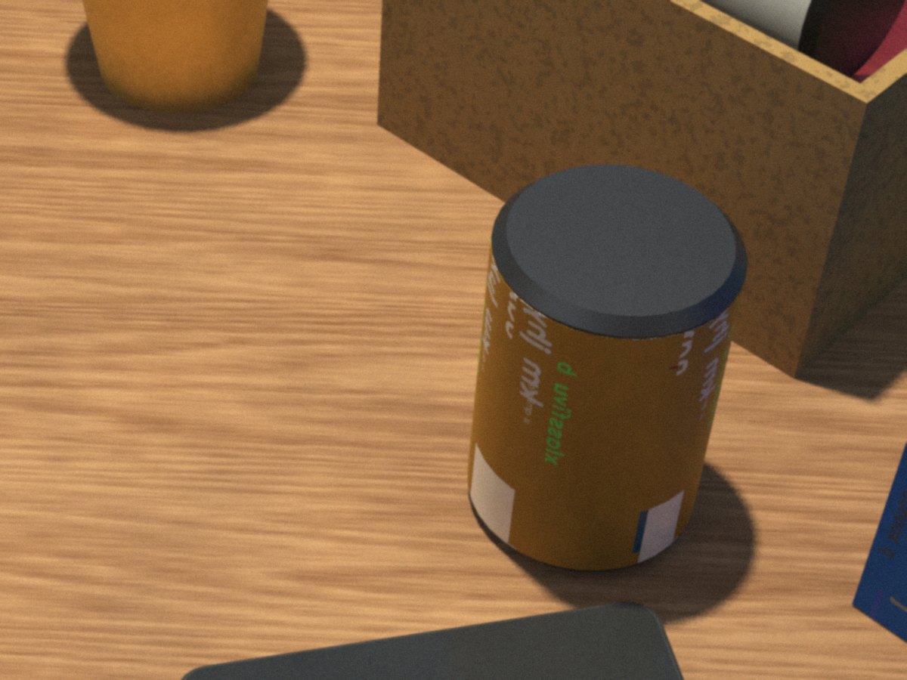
does point [812, 296] sit closer to the lens than the can at [601, 363] does
Yes or no?
=> No.
How far away from the viewer does point [876, 594] sit? Tell me briefly.
=> The image puts point [876, 594] at a depth of 0.581 m.
For this image, is the camera closer to point [386, 197] or not, when compared with point [580, 434]? Yes or no?
=> No.
What depth would a depth sensor at the camera report for point [7, 333]? Tell me briefly.
=> Point [7, 333] is at a depth of 0.655 m.
What's the depth of point [538, 79] in this frame? Tell me briefly.
=> The z-distance from the camera to point [538, 79] is 0.674 m.
distance camera point [843, 166]
Use a full sentence.
=> As far as I can tell, point [843, 166] is 0.599 m from the camera.
Judging from the image, how far is the can at [601, 363] from point [876, 594]? Use a full sentence.
=> The segment joining the can at [601, 363] and point [876, 594] has a length of 0.126 m.
